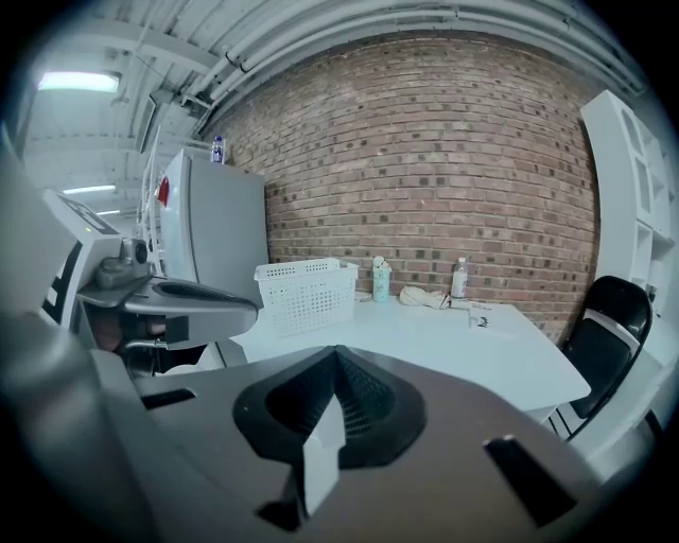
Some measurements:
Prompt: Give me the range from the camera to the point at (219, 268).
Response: 29.0 in

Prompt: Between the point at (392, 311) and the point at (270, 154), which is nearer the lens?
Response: The point at (392, 311)

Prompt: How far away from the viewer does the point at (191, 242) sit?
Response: 23.1 in

